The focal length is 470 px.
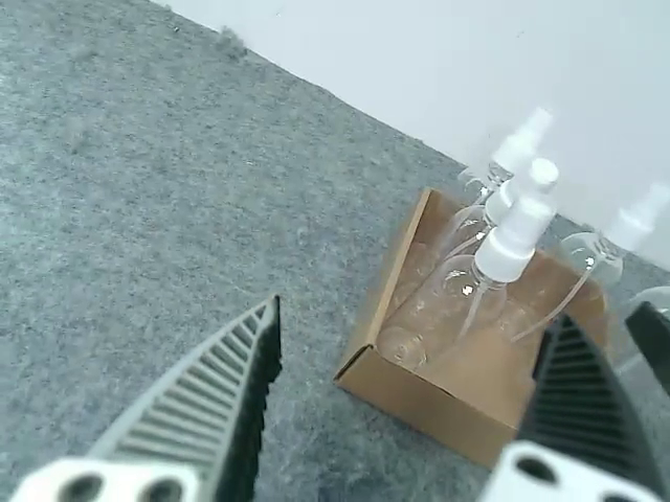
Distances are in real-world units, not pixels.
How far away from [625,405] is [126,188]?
1.084 ft

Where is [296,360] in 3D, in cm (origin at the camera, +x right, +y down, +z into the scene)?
(-2.4, 6.8, 30.5)

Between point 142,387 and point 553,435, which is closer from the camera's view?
point 553,435

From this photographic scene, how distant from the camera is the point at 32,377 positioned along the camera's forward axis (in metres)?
0.240

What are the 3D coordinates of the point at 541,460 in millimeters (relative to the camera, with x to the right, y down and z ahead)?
(32, 32, 74)

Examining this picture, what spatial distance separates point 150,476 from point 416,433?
0.251 metres

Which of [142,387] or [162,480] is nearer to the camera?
[162,480]

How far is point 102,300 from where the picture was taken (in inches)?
10.98

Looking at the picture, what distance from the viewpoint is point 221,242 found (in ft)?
1.104

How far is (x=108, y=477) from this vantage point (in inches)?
2.84

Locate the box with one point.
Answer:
(461,393)

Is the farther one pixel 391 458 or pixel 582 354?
pixel 391 458

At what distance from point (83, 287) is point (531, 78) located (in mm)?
447

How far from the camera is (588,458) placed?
7.7 cm

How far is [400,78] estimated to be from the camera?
1.741ft

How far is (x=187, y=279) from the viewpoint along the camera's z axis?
1.011 feet

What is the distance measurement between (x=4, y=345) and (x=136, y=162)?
161 mm

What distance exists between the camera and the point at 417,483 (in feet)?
0.907
